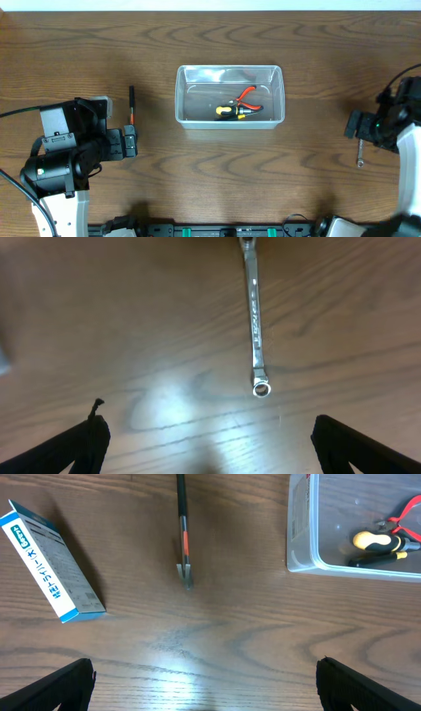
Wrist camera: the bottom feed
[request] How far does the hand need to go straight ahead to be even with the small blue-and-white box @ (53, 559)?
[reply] Around 16.5 centimetres to go.
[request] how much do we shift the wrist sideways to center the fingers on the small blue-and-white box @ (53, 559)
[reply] For the small blue-and-white box @ (53, 559): 18.3 centimetres left.
